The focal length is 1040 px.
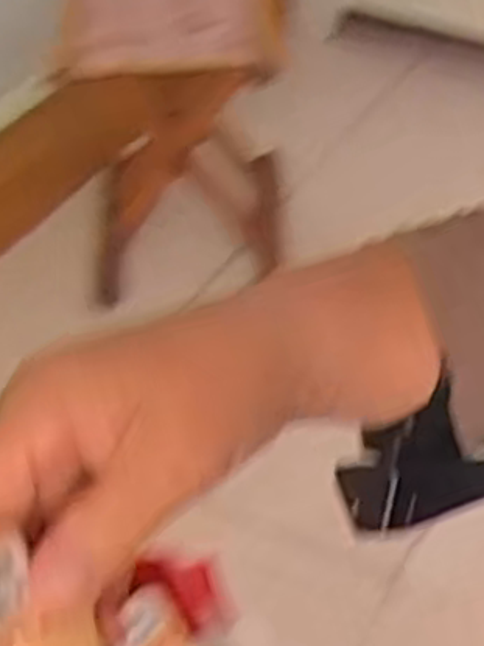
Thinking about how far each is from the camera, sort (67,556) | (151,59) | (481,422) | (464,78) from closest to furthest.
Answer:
(67,556) → (481,422) → (151,59) → (464,78)

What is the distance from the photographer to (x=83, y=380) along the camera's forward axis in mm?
306

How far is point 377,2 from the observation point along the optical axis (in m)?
1.71

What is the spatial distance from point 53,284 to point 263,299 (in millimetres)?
1075

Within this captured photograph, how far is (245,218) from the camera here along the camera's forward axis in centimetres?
145.2

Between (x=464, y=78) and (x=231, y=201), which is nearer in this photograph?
(x=231, y=201)

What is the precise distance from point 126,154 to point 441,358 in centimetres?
113.5

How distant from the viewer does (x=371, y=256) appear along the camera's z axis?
1.219ft

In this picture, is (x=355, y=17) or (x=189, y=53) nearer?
(x=189, y=53)

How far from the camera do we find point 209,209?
1388mm

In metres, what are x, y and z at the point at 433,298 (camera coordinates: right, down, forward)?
(0.067, -0.009, 0.363)

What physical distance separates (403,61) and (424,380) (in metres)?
1.40

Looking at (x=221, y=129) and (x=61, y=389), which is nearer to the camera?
(x=61, y=389)

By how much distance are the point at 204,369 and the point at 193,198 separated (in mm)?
1046

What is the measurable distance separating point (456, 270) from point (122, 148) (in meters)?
1.12

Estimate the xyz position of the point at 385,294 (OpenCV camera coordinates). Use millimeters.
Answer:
(49, -10, 359)

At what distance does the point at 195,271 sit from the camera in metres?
1.45

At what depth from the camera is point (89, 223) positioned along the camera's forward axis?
1.43m

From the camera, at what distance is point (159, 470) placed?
0.30 m

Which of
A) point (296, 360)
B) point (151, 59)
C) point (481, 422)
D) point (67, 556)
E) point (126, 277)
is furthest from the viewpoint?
point (126, 277)

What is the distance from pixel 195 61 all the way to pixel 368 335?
90.4 cm

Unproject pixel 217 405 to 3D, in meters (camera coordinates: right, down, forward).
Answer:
(-0.007, 0.025, 0.315)

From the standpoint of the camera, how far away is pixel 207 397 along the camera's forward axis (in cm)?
31.5
